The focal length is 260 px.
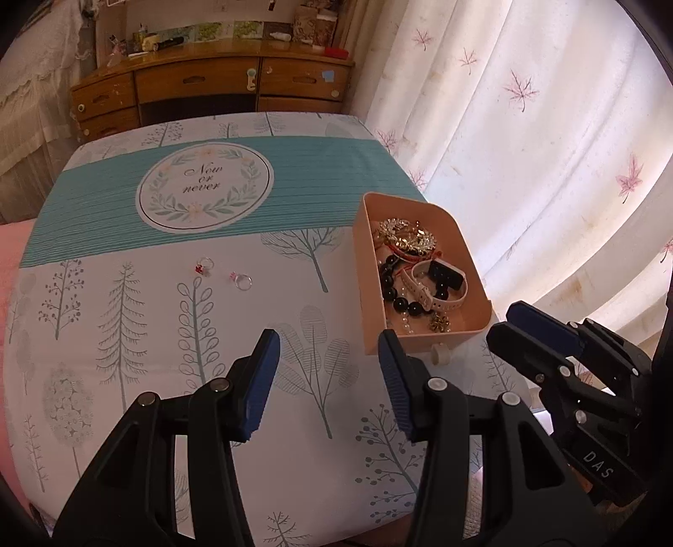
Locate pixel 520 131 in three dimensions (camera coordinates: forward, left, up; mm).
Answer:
(286, -307, 212)

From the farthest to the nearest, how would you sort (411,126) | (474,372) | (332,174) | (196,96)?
(196,96)
(411,126)
(332,174)
(474,372)

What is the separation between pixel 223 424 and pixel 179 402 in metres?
0.022

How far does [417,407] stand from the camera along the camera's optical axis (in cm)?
6.9

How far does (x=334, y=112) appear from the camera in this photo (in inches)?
36.75

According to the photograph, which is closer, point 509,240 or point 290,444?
point 290,444

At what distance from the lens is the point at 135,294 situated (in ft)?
0.683

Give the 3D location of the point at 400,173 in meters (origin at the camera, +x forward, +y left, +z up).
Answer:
(0.427, -0.126, 0.160)

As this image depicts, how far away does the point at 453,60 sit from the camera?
369 millimetres

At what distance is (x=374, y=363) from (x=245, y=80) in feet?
3.222

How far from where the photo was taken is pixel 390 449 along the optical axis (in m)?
0.179

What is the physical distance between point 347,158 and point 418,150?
25.6 centimetres

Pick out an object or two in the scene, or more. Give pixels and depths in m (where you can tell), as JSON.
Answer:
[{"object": "counter", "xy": [125, 336], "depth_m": 0.182}, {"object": "white-strapped watch", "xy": [437, 285], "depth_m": 0.281}, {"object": "small cream cylinder", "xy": [440, 352], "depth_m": 0.210}, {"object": "curtain", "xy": [526, 126], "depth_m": 0.276}, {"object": "wooden dresser", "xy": [210, 88], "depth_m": 0.721}, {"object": "black bead bracelet", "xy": [392, 293]}]

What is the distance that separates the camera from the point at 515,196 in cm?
34.4

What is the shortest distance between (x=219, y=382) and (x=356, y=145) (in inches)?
18.47

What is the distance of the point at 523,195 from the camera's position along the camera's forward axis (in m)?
0.332

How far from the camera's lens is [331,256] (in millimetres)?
287

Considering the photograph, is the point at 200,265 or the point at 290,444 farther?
the point at 200,265
